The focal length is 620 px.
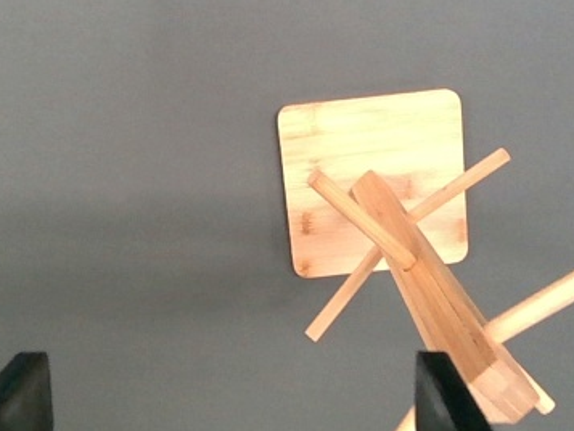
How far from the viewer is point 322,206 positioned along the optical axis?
1.866 ft

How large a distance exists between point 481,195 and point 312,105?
179 millimetres

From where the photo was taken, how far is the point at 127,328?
607 millimetres

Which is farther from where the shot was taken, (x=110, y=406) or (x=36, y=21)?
(x=110, y=406)

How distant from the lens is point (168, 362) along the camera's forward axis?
618 millimetres

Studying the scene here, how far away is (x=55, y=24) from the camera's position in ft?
1.73

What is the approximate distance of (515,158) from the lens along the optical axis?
573 mm

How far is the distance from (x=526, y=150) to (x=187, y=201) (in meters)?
0.31

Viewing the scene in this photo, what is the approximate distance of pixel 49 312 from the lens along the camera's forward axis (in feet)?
1.97

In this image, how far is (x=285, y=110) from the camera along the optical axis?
21.39 inches

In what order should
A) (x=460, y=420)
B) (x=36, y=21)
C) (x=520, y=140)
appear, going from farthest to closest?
(x=520, y=140)
(x=36, y=21)
(x=460, y=420)

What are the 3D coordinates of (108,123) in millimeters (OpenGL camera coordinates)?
(-162, 84, -553)

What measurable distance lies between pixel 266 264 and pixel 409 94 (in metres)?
0.20

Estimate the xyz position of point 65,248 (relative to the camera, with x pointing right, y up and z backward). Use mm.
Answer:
(-209, -31, -583)

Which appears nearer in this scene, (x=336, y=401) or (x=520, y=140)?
(x=520, y=140)

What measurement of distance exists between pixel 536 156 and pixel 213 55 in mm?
308

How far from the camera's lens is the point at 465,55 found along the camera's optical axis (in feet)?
1.79

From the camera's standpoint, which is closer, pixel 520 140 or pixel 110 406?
pixel 520 140

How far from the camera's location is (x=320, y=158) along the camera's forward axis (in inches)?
21.89

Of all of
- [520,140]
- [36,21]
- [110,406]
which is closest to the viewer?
[36,21]

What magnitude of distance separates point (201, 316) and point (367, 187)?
8.13 inches

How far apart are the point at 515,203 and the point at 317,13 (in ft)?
0.83

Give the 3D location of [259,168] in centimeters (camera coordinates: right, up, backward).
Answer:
(-2.5, 4.4, -56.8)
